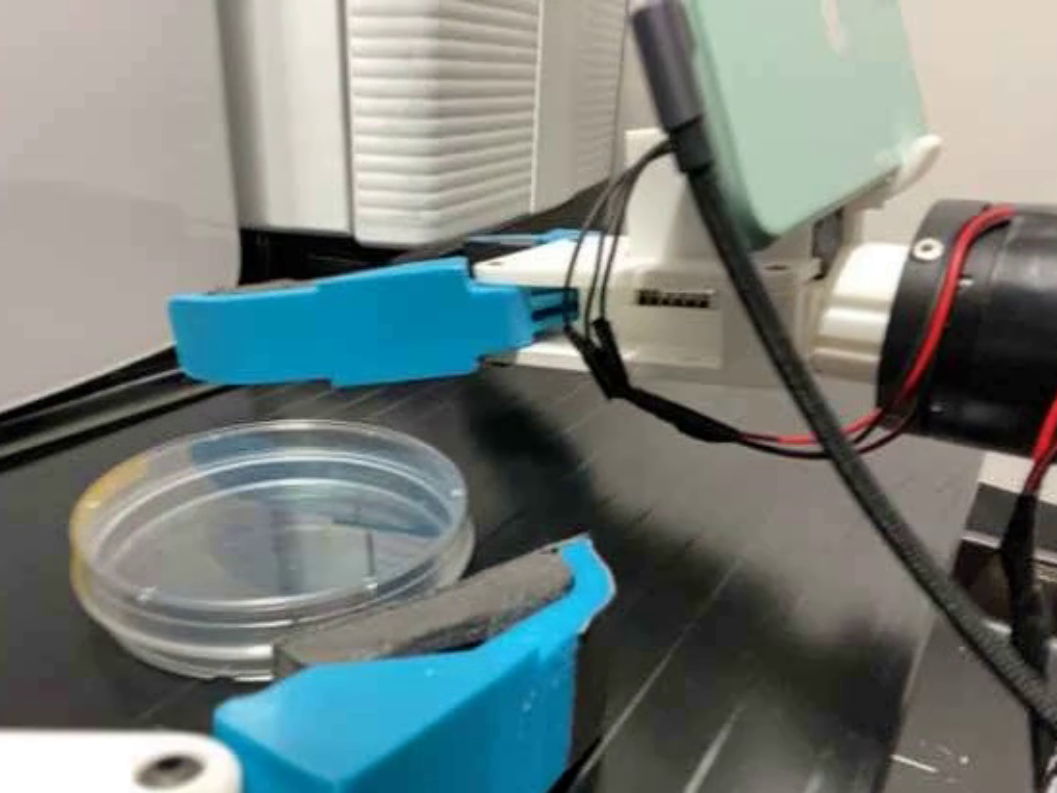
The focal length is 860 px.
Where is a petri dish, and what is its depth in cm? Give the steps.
Pixel: (258, 562)
Edge pixels: (74, 585), (466, 513)
Size in the image = √((466 − 74)² + (585 − 513)²) = 399 px
Physical size ≈ 9.4 cm
Distance from the camera = focal length × physical size / size in the image = 860 × 9.4 / 399 = 20.3 cm
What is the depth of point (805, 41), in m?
0.179
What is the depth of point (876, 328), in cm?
20.8
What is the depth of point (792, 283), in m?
0.210
